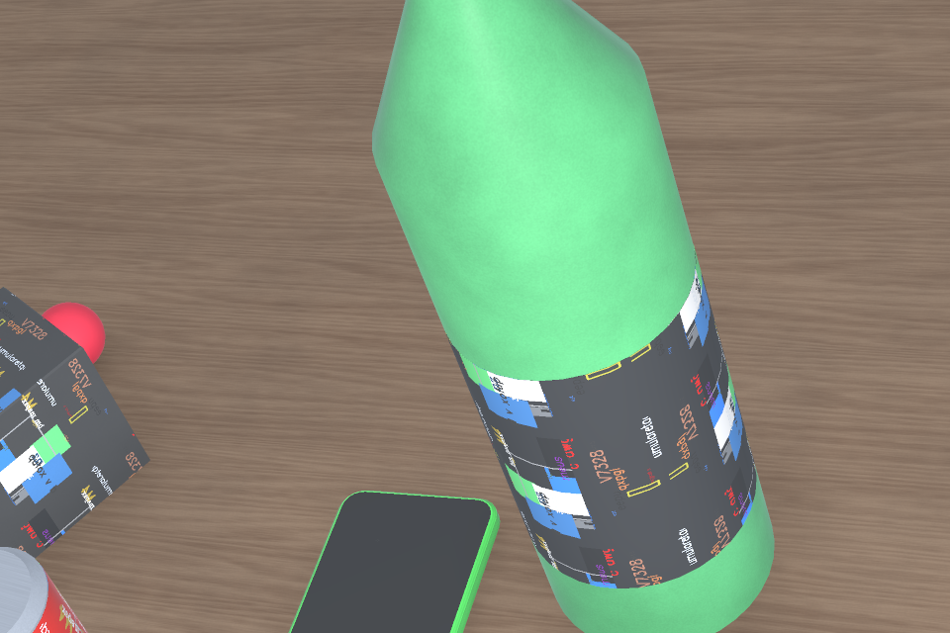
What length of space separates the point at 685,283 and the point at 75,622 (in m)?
0.24

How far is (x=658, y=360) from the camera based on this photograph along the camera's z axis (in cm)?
68.3

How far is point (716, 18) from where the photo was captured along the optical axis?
102.5cm

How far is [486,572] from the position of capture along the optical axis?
2.723 ft

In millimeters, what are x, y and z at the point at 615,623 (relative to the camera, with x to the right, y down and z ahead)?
(52, 113, 776)

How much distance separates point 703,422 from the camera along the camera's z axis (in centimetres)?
71.5

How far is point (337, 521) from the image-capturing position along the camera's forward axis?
0.86 m

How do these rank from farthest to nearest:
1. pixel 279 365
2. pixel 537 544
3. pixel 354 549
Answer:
pixel 279 365 > pixel 354 549 > pixel 537 544

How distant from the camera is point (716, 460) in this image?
0.73 m

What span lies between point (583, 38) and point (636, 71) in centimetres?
2.5

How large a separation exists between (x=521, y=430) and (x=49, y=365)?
25.2 centimetres

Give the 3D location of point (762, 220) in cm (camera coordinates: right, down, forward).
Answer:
(12.6, -4.2, 92.2)

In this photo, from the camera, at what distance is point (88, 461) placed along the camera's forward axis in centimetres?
89.8

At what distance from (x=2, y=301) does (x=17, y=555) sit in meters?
0.21

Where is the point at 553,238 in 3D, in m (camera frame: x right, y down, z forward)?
(0.024, -0.023, 0.632)

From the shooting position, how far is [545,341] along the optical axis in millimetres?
663

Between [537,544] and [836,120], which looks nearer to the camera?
[537,544]

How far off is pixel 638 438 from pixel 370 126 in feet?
1.25

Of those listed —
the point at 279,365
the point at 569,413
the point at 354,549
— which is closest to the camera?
the point at 569,413

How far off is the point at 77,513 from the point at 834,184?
1.179 ft

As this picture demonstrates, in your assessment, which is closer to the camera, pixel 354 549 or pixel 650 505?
pixel 650 505

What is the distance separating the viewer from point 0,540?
2.897 ft

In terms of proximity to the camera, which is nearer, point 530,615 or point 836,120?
point 530,615
